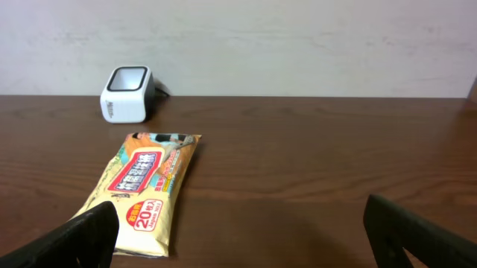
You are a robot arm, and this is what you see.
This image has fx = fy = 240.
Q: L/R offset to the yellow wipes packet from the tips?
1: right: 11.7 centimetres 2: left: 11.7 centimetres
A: 2
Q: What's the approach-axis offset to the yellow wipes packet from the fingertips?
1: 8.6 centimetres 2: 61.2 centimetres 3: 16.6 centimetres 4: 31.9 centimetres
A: 3
